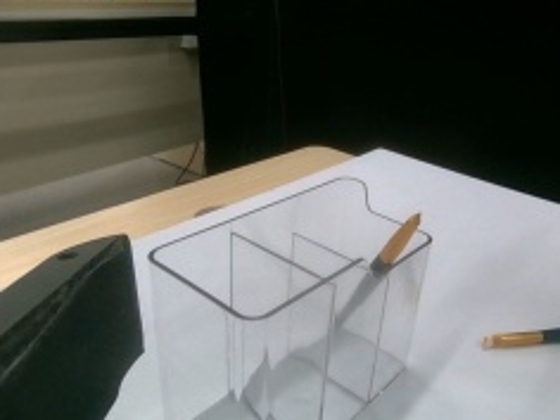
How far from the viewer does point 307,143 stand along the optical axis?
1601 mm

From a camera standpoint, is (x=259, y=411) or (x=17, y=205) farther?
(x=17, y=205)

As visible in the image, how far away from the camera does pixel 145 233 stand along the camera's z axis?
470 millimetres

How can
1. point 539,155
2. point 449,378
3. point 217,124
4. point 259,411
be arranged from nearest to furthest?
point 259,411
point 449,378
point 539,155
point 217,124

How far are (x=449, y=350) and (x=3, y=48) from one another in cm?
146.9

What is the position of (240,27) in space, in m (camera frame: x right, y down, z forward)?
(-0.101, -0.491, 1.412)

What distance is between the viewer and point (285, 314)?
0.582 feet

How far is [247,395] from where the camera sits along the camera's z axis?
0.619 ft

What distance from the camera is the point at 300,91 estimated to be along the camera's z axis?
154.2cm

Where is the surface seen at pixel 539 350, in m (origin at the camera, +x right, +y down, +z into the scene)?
(0.164, 0.088, 0.306)

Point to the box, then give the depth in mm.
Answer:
(293, 335), 186 mm

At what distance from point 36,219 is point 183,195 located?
147.0 centimetres

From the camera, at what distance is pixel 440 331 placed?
1.061 ft

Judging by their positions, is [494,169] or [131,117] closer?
[494,169]

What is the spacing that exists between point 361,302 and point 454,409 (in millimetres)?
101

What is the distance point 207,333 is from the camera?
189mm

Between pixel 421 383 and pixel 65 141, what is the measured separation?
1552 mm

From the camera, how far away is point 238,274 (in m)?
0.23
